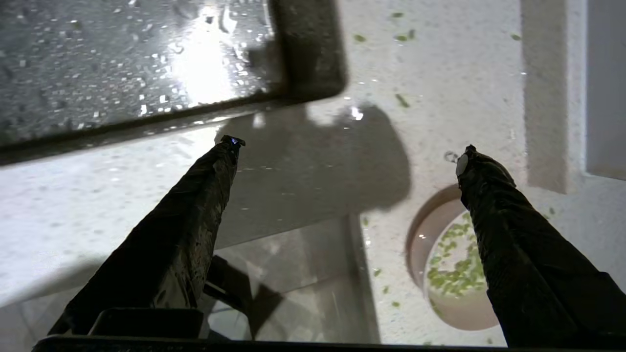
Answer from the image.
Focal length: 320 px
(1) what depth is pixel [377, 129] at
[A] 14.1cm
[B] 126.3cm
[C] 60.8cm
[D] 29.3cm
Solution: D
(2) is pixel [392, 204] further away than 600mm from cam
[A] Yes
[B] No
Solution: B
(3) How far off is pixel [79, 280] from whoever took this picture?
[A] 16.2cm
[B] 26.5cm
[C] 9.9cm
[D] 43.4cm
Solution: B
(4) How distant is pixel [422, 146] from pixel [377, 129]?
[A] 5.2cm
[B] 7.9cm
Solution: A
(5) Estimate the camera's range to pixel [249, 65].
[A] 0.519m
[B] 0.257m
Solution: B
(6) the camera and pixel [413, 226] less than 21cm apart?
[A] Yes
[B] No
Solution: B
